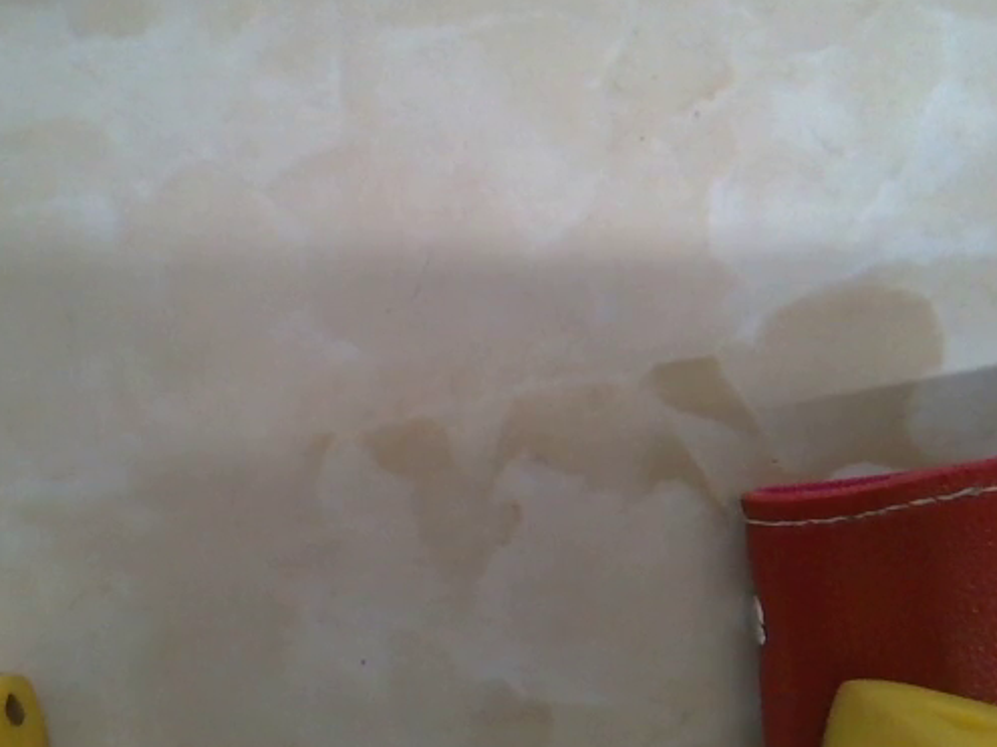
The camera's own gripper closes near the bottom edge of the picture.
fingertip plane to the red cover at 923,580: 0.007 m
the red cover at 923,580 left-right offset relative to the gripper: right by 0.059 m
